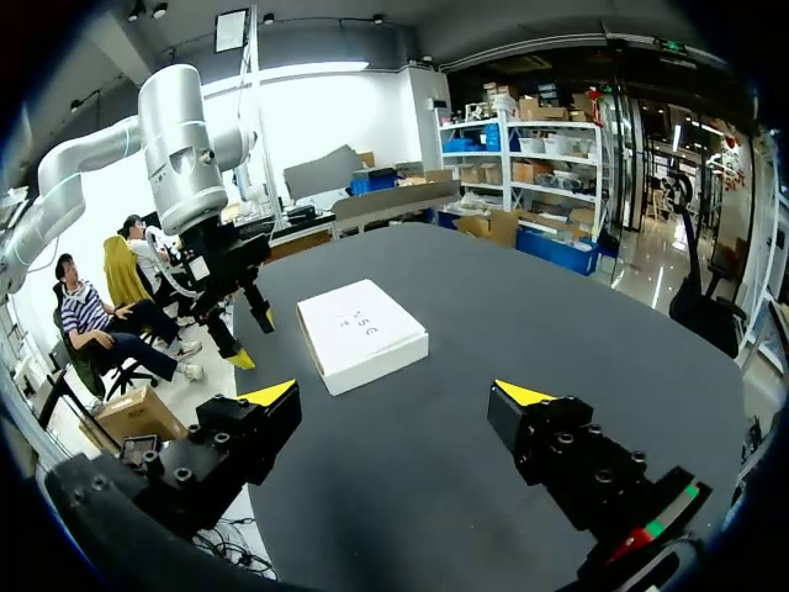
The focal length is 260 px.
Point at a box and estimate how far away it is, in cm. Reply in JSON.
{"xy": [364, 329], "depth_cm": 33.6}
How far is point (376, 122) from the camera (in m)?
3.25
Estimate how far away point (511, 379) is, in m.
0.28
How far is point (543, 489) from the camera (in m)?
0.16
